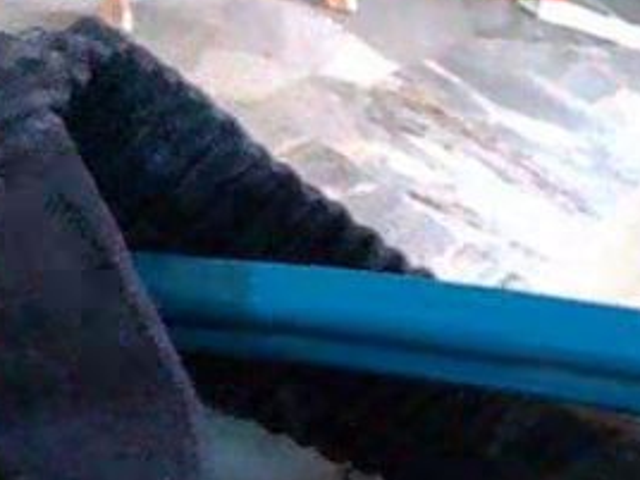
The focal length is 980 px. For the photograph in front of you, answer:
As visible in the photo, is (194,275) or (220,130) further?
(220,130)

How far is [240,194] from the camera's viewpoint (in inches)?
4.27

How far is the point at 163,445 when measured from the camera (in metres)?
0.077

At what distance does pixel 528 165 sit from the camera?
64.58 inches

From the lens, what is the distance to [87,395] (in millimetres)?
79

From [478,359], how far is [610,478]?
0.016m

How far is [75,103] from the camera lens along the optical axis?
92 mm

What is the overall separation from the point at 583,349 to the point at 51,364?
44 millimetres

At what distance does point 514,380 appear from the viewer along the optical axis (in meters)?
0.087

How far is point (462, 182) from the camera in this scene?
1541mm

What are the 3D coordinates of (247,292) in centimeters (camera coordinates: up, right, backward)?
(-0.5, -0.6, -8.5)

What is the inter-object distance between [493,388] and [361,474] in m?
0.048

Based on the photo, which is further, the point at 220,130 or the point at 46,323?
the point at 220,130

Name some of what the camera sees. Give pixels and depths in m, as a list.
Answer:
- navy collar (17, 228): 0.073 m

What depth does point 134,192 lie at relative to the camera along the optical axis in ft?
0.335

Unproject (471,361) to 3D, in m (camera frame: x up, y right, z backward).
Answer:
(-0.011, 0.013, -0.087)
